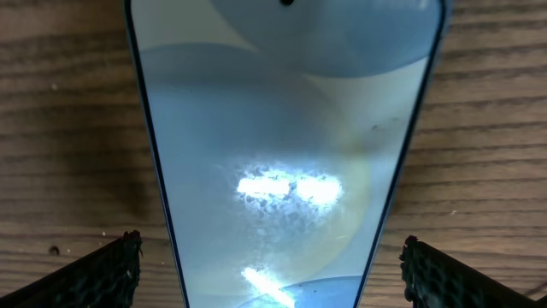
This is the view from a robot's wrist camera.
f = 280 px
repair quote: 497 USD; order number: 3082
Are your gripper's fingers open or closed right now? My gripper is open, with its two fingers spread apart.
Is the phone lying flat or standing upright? The phone is lying flat with its screen facing up.
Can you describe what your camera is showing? A phone with a pale blue and white screen lies on a brown wood-grain surface, with bright light reflecting off it and two black gripper fingers reaching in from the lower corners.
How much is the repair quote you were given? 497 USD
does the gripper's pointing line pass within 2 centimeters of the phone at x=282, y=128 Nope.
